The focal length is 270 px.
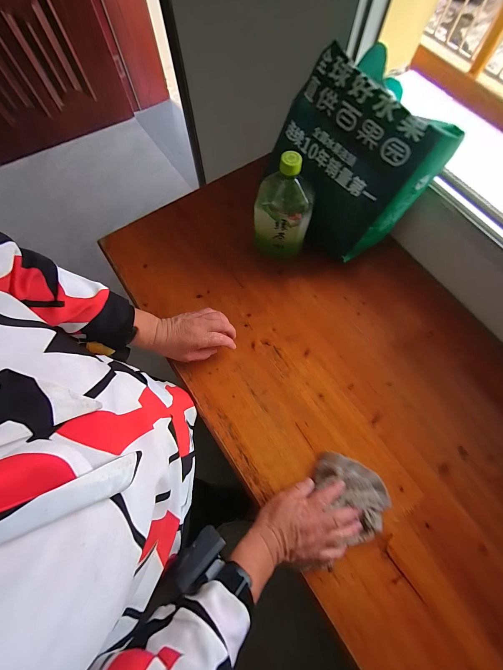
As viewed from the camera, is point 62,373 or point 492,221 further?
point 492,221

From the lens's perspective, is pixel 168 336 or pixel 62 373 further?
pixel 168 336

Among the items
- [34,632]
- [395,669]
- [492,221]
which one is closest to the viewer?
[34,632]

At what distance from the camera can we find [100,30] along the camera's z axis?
1.428m

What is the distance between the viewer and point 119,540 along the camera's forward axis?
0.618 feet

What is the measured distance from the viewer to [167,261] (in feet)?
1.915

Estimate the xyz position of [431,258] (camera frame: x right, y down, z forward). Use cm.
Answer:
(50.1, -21.3, 74.3)

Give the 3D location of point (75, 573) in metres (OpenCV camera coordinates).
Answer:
(-0.103, 0.140, 0.156)

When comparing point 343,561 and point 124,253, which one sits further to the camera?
point 124,253

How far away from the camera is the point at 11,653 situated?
0.123 m

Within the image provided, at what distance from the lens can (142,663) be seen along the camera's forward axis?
0.221m

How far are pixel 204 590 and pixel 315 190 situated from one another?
0.613m

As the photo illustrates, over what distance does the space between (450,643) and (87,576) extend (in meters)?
0.507

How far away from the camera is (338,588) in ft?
1.285

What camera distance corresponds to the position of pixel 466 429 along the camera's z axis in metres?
0.465

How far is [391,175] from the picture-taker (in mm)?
403

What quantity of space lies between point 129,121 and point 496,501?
2497 mm

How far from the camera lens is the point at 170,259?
1.919 feet

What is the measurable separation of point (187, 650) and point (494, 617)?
43.4 centimetres

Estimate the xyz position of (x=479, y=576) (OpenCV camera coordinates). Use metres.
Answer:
(0.338, 0.357, 0.394)

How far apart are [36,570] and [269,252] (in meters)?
0.552

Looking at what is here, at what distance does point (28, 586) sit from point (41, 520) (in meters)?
0.028

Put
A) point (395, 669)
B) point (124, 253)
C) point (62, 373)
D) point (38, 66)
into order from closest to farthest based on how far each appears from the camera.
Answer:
point (62, 373)
point (395, 669)
point (124, 253)
point (38, 66)
